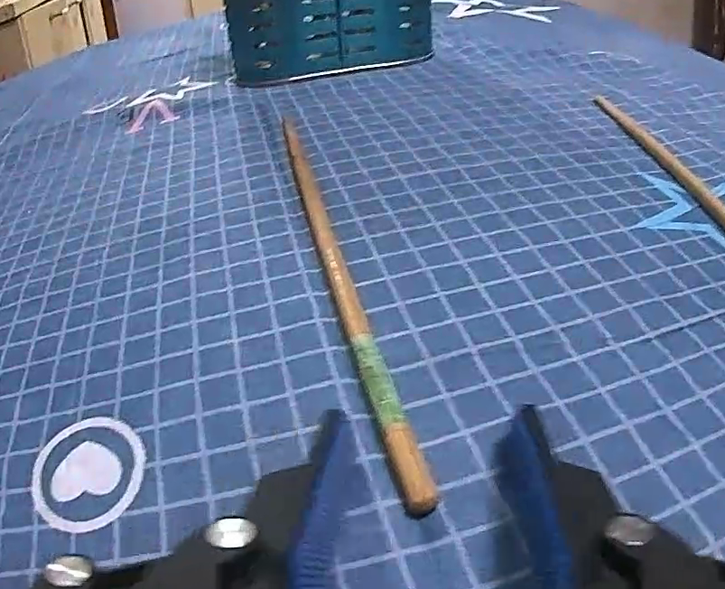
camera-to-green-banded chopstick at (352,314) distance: 16.0 cm
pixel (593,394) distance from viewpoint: 13.3 cm
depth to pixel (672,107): 28.5 cm
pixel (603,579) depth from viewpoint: 6.5 cm
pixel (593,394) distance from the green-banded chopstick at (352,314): 7.1 cm
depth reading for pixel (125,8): 239.4 cm
